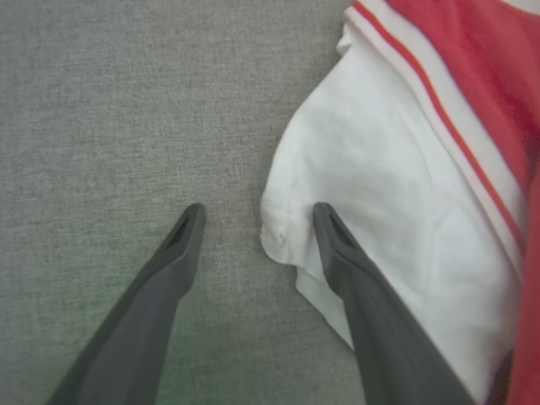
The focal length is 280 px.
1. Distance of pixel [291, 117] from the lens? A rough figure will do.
about 115 millimeters
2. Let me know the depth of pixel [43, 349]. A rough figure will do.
about 89 millimeters
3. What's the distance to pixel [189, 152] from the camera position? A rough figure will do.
about 106 millimeters
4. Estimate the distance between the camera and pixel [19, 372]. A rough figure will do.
about 87 millimeters
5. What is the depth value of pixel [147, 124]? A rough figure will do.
about 104 millimeters
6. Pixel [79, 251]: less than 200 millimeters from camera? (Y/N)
Y
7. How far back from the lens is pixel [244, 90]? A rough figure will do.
about 113 millimeters
